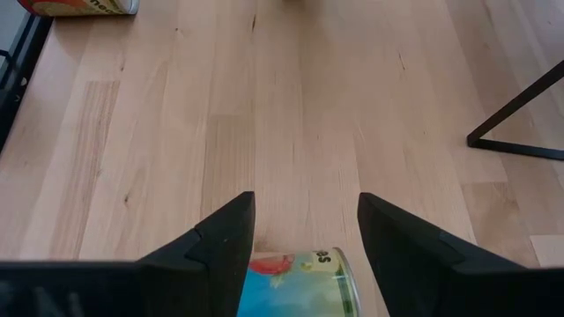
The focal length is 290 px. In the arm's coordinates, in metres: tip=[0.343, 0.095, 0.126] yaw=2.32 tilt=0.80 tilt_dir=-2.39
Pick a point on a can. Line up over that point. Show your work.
Can: at (298, 285)
Spot straight below the gripper: (293, 253)
Offset right in the image ≈ 0.000 m
Offset up in the image ≈ -0.025 m
Image right, in the arm's axes = (cos(yaw), sin(yaw)) = (cos(2.32), sin(2.32)) = (-0.681, 0.732)
Image up, in the arm's axes = (-sin(yaw), cos(yaw)) = (-0.732, -0.681)
Move = offset right × image right + offset up × image up = 0.000 × (-0.681, 0.732) + (-0.025) × (-0.732, -0.681) = (0.018, 0.017) m
New position = tip + move = (0.343, 0.095) + (0.018, 0.017) = (0.361, 0.112) m
Length of the move = √(0.018² + 0.017²) = 0.025 m
Lined up before the move (within 0.02 m)? 0.025 ≥ 0.02, so no
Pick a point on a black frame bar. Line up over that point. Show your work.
Black frame bar: at (502, 114)
Spot straight below the gripper: (293, 253)
Offset right in the image ≈ 0.172 m
Offset up in the image ≈ 0.103 m
Image right, in the arm's axes = (cos(yaw), sin(yaw)) = (cos(2.32), sin(2.32)) = (-0.681, 0.732)
Image up, in the arm's axes = (-sin(yaw), cos(yaw)) = (-0.732, -0.681)
Move = offset right × image right + offset up × image up = 0.172 × (-0.681, 0.732) + 0.103 × (-0.732, -0.681) = (-0.193, 0.056) m
New position = tip + move = (0.343, 0.095) + (-0.193, 0.056) = (0.150, 0.151) m
Length of the move = √((-0.193)² + 0.056²) = 0.201 m
Lined up before the move (within 0.02 m)? 0.201 ≥ 0.02, so no
